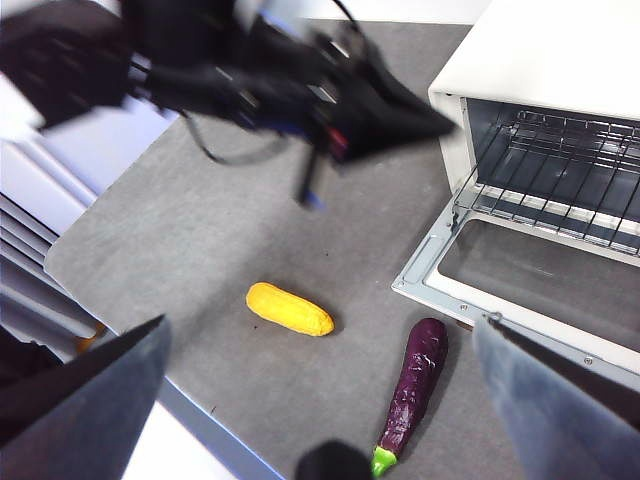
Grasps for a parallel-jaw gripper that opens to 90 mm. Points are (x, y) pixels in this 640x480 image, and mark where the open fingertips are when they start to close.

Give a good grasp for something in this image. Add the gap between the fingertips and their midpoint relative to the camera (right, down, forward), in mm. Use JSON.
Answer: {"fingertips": [[280, 335], [304, 296]], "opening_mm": 60, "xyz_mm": [-46, 100, 587]}

